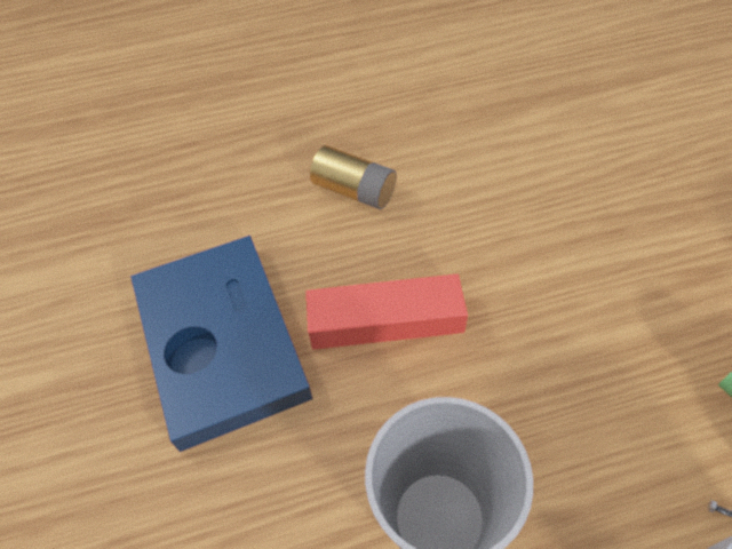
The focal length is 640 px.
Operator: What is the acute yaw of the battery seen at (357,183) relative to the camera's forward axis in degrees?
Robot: 58
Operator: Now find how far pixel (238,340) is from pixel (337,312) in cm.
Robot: 6.9
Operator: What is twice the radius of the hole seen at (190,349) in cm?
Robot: 3.6
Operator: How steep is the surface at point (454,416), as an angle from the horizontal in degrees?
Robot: 82
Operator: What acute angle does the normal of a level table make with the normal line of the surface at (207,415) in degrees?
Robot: 0
